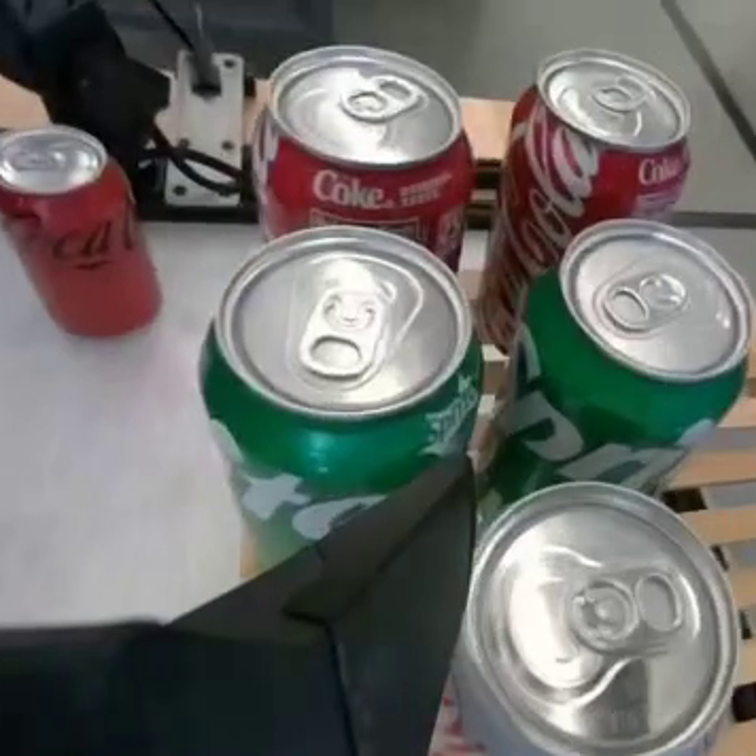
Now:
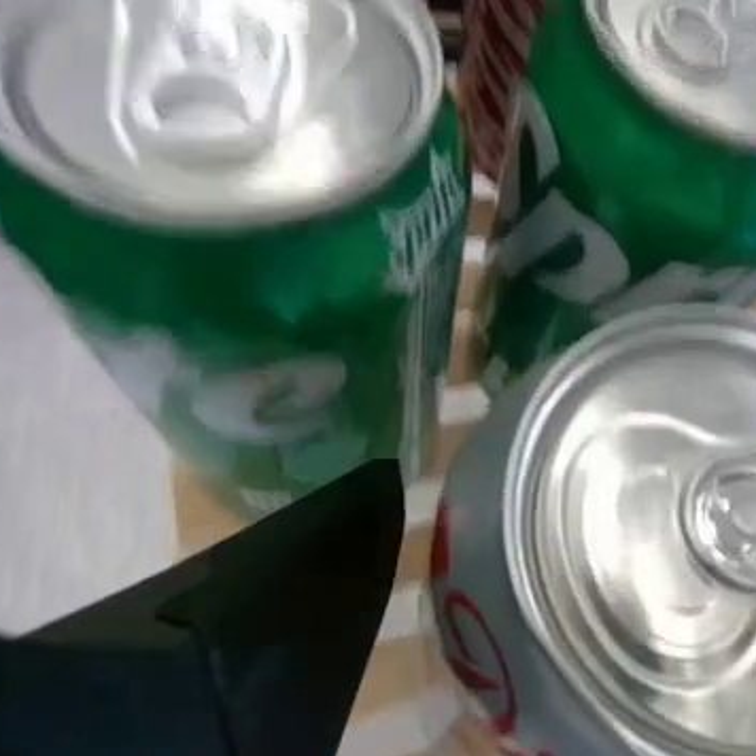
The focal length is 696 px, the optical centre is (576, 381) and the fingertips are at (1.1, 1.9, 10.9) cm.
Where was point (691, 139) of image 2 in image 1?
[621, 369]
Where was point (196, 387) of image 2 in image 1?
[300, 507]
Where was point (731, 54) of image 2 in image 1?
[651, 318]
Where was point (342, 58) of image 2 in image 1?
[413, 320]
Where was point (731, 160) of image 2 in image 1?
[647, 383]
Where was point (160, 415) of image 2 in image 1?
[266, 521]
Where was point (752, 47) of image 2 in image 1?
[666, 313]
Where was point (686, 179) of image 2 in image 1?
[619, 393]
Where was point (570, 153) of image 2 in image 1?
[547, 371]
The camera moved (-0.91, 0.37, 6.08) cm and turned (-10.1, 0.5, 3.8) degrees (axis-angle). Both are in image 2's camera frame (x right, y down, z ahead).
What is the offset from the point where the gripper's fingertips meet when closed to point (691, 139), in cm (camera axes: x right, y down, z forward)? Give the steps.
In image 1: (621, 369)
Lens distortion: small
Without the rotation = (621, 369) rotated by (10.1, -0.5, -3.8) degrees = (611, 242)
Disparity in y = 242 - 139 = 103 px
Pixels from centre = 242 - 381 = -139 px
Depth = (focal length * move down - pixels from centre * move ahead) / disparity = (696 * 0.37 - (-139) * 6.08) / 103 = (257.52 - (-845.12)) / 103 = 1102.64 / 103 = 10.7 cm
Right of the camera = (x - centre x) * depth / focal length = (691 - 576) * 10.7 / 696 = 1.8 cm
Down from the camera = (y - centre y) * depth / focal length = (139 - 381) * 10.7 / 696 = -3.7 cm
Offset = (right, down, depth) - fingertips = (1.8, -3.7, 10.7) - (1.1, 1.9, 10.9) = (0.7, -5.6, -0.2) cm
Would the fingertips close on that exact spot? no
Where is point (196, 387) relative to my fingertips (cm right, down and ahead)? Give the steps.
In image 1: (300, 507)
Lens distortion: small
Without the rotation = (300, 507) rotated by (10.1, -0.5, -3.8) degrees = (303, 401)
Disparity in x = 303 - 196 = 107 px
Pixels from centre = 303 - 576 = -273 px
Depth = (focal length * move right - pixels from centre * move ahead) / disparity = (696 * (-0.91) - (-273) * 6.08) / 107 = (-633.36 - (-1659.84)) / 107 = 1026.48 / 107 = 9.6 cm
Right of the camera = (x - centre x) * depth / focal length = (196 - 576) * 9.6 / 696 = -5.2 cm
Down from the camera = (y - centre y) * depth / focal length = (387 - 381) * 9.6 / 696 = 0.1 cm
Offset = (right, down, depth) - fingertips = (-5.2, 0.1, 9.6) - (1.1, 1.9, 10.9) = (-6.3, -1.8, -1.3) cm
Would the fingertips close on that exact spot? no
